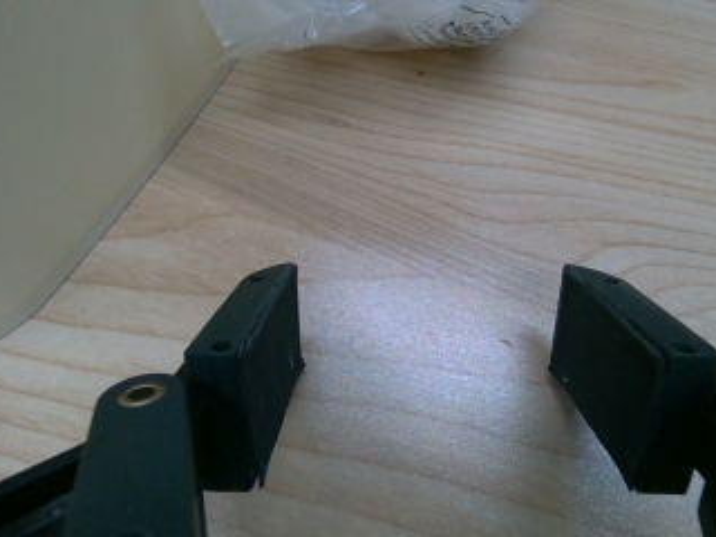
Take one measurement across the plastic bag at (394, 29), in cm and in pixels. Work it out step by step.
Physical span ≈ 7.9 cm
Edges: (213, 29), (517, 29)
Span in the image = 517 - 213 = 304 px
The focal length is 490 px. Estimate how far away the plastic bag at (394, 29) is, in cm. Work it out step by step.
Depth = focal length * physical span / span in the image = 490 * 7.9 / 304 = 12.7 cm
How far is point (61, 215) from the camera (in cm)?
11.2
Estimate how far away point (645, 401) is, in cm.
6.6
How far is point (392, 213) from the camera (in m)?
0.128
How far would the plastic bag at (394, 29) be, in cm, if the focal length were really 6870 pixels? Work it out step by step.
Depth = focal length * physical span / span in the image = 6870 * 7.9 / 304 = 178.5 cm
